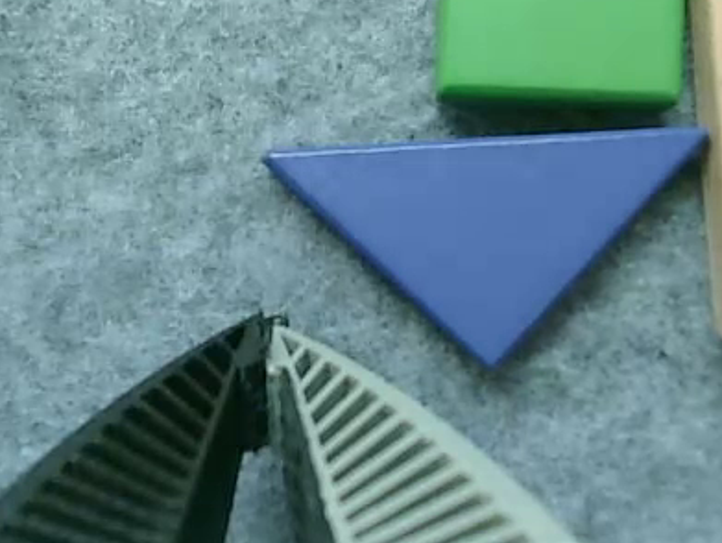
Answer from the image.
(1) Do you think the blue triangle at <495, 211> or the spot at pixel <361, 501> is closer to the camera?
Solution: The spot at pixel <361, 501> is in front.
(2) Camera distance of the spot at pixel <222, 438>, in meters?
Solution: It's about 0.103 meters away.
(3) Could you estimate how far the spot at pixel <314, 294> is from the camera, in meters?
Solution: Approximately 0.128 meters.
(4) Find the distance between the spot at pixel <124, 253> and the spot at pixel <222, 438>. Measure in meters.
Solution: About 0.040 meters.
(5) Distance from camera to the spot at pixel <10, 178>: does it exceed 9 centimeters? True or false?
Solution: true
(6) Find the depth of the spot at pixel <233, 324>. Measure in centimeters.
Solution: Its depth is about 12.8 centimeters.
